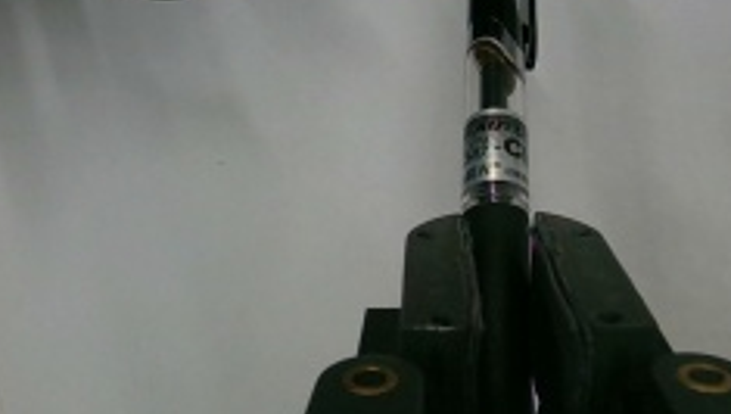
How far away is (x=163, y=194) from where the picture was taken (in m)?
0.192

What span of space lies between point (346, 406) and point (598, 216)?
0.111 metres

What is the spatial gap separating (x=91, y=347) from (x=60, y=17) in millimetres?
120

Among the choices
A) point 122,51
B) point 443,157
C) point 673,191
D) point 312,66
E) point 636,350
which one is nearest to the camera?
point 636,350

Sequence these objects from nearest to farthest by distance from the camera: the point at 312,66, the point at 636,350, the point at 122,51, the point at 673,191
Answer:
the point at 636,350 < the point at 673,191 < the point at 312,66 < the point at 122,51

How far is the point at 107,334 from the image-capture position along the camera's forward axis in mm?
175

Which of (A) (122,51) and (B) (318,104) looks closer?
(B) (318,104)

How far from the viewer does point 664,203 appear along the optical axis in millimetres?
155

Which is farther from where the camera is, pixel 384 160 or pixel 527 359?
pixel 384 160

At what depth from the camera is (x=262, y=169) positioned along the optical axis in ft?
0.615

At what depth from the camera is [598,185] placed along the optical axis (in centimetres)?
16.1

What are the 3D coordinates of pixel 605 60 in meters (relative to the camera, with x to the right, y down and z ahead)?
(0.065, -0.040, 0.178)

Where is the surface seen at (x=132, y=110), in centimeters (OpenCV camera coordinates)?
(-6.8, -2.8, 20.9)

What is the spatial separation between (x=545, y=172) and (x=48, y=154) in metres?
0.144

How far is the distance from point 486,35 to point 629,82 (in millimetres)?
75

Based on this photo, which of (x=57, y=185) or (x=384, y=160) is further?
(x=57, y=185)

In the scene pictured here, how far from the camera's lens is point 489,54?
0.364 feet

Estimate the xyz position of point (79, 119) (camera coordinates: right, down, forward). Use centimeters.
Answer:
(-8.4, -2.6, 21.2)

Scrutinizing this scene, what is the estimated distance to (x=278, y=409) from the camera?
0.155m

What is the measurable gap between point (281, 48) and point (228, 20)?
23mm

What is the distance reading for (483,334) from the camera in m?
0.083

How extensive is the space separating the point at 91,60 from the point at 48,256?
68mm

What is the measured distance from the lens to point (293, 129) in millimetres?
192
